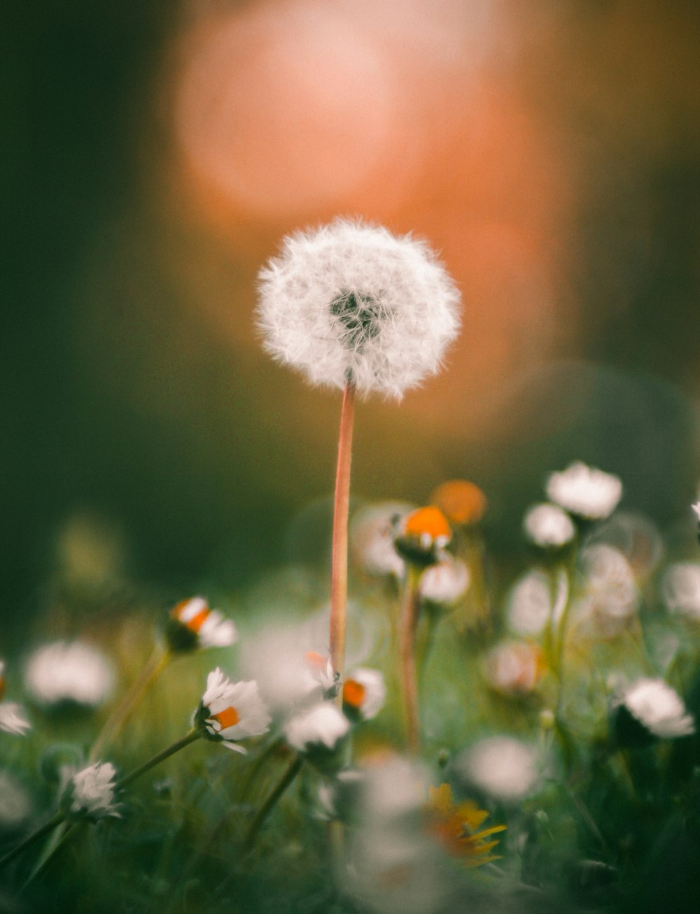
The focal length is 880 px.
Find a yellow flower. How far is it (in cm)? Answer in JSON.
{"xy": [460, 827], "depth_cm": 17.8}
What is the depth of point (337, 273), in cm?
19.2
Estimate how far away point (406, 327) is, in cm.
19.3
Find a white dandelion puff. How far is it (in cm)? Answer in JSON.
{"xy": [358, 308], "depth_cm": 19.0}
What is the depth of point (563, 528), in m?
0.234
